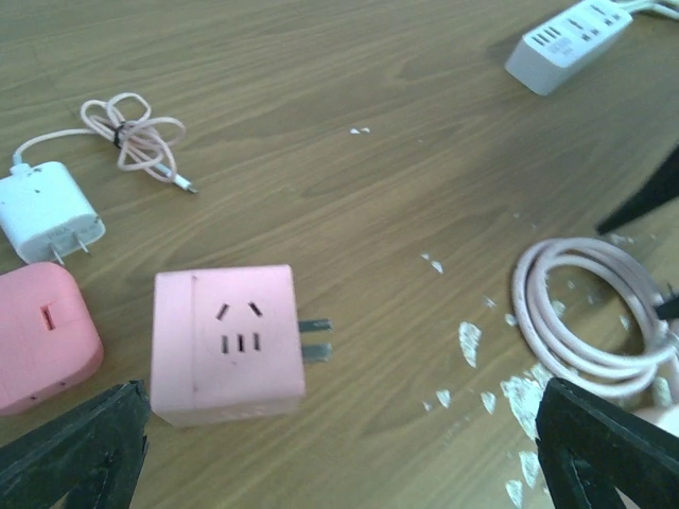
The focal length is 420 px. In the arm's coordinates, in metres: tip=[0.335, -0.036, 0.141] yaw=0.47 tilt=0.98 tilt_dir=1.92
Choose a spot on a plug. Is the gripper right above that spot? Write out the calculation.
Plug: at (229, 354)
Going straight down, the gripper lands at: (295, 455)
Gap right in the image ≈ -0.033 m
Gap up in the image ≈ 0.032 m
Image right, in the arm's axes = (cos(yaw), sin(yaw)) = (cos(0.47), sin(0.47)) = (0.892, 0.453)
Image up, in the arm's axes = (-sin(yaw), cos(yaw)) = (-0.453, 0.892)
Move = gap right · image right + gap up · image up = -0.033 · (0.892, 0.453) + 0.032 · (-0.453, 0.892) = (-0.044, 0.014) m
Goal = tip + move = (0.335, -0.036) + (-0.044, 0.014) = (0.291, -0.022) m
Distance to move = √((-0.044)² + 0.014²) = 0.046 m
Lined up (within 0.02 m)? 0.046 ≥ 0.02, so no
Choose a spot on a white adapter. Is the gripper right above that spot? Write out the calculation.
White adapter: at (550, 53)
Going straight down, the gripper lands at: (295, 455)
Gap right in the image ≈ 0.209 m
Gap up in the image ≈ 0.321 m
Image right, in the arm's axes = (cos(yaw), sin(yaw)) = (cos(0.47), sin(0.47)) = (0.892, 0.453)
Image up, in the arm's axes = (-sin(yaw), cos(yaw)) = (-0.453, 0.892)
Move = gap right · image right + gap up · image up = 0.209 · (0.892, 0.453) + 0.321 · (-0.453, 0.892) = (0.041, 0.381) m
Goal = tip + move = (0.335, -0.036) + (0.041, 0.381) = (0.376, 0.345) m
Distance to move = √(0.041² + 0.381²) = 0.383 m
Lined up (within 0.02 m)? 0.383 ≥ 0.02, so no
